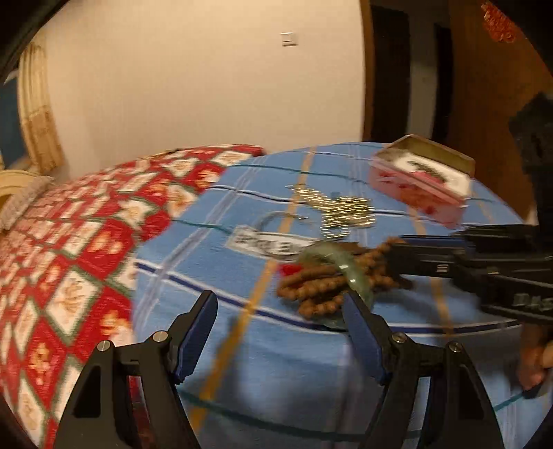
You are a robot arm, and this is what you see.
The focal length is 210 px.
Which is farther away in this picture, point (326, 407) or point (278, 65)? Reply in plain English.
Between point (326, 407) and point (278, 65), the one lying at greater depth is point (278, 65).
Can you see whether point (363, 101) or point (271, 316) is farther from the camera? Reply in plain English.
Of point (363, 101) and point (271, 316), the more remote from the camera is point (363, 101).
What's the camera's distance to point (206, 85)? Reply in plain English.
The estimated depth of point (206, 85) from the camera is 107.7 cm.
